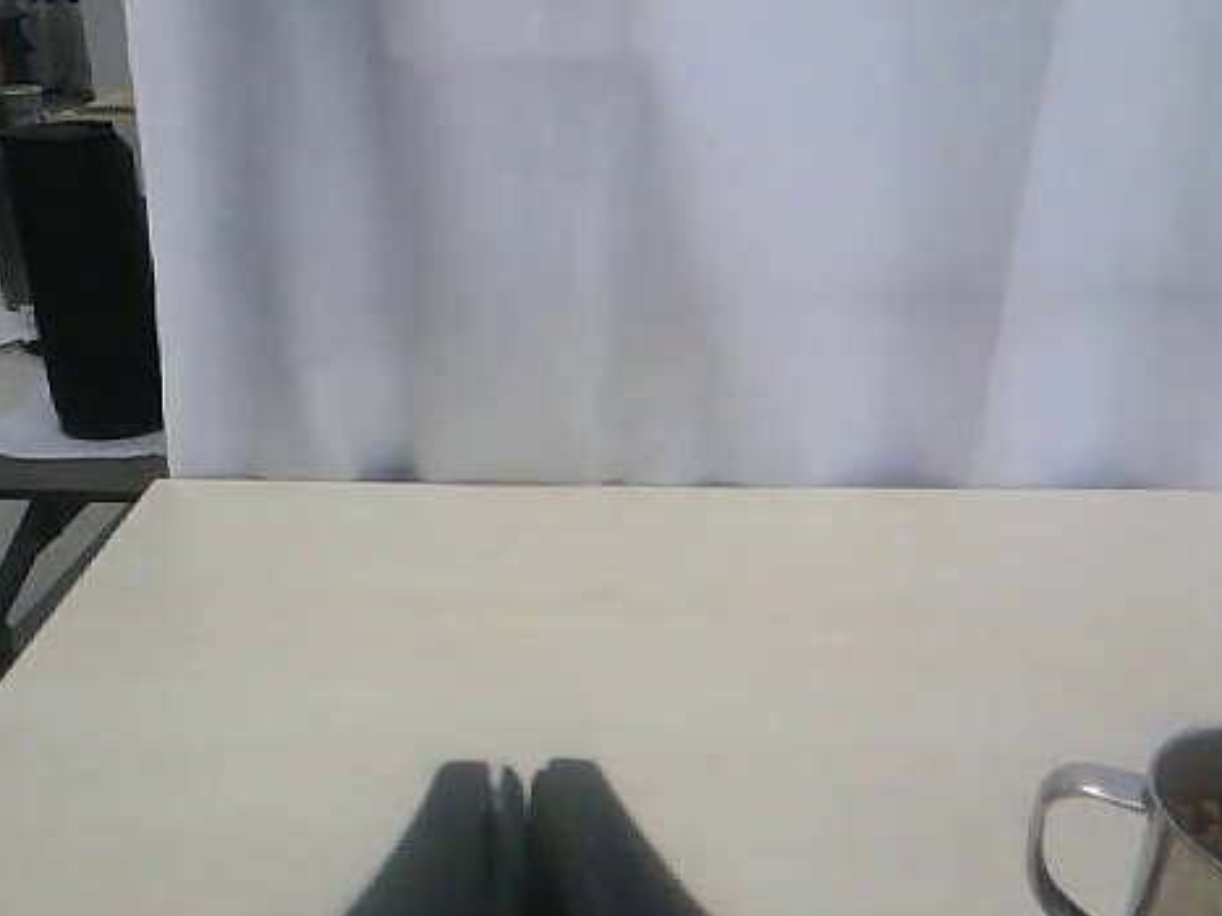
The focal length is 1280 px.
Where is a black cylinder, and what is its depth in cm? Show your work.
Location: (77, 202)
Edge pixels: (61, 121), (120, 435)
Size in pixels = sqrt((120 - 61)^2 + (435 - 121)^2) = 319 px
Real size: about 16.4 cm
Depth = focal length * real size / size in pixels = 1280 * 16.4 / 319 = 65.8 cm
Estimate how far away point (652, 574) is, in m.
0.598
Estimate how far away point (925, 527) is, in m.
0.638
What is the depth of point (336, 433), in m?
0.671
